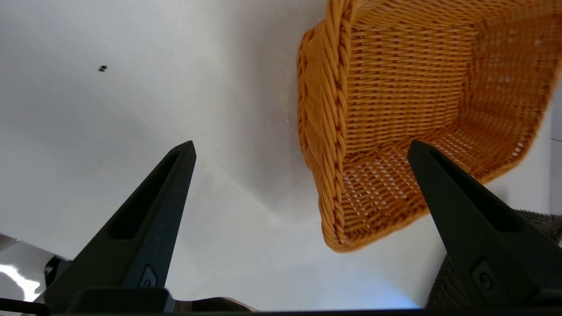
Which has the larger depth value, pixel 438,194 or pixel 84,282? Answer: pixel 438,194
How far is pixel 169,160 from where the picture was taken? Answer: approximately 10 centimetres
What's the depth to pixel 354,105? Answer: approximately 27 centimetres
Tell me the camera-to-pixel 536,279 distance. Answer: approximately 6 centimetres
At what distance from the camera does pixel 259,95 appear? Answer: approximately 24 centimetres
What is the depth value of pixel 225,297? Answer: approximately 30 centimetres
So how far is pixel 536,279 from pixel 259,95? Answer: approximately 21 centimetres
